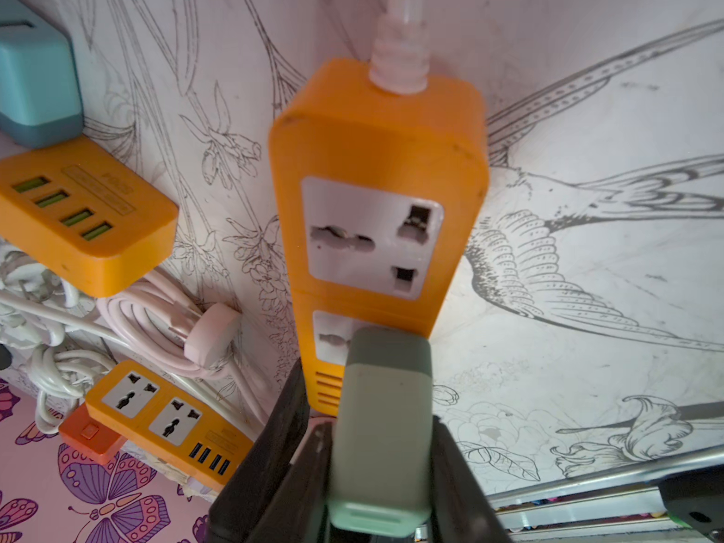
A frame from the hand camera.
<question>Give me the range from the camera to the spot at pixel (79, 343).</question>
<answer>14.7 inches</answer>
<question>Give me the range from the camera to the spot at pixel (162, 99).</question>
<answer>5.5 inches</answer>
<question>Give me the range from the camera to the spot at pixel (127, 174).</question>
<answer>6.7 inches</answer>
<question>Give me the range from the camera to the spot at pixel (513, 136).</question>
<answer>3.9 inches</answer>
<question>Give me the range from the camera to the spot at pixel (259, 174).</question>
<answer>5.7 inches</answer>
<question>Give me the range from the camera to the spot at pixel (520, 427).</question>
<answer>7.1 inches</answer>
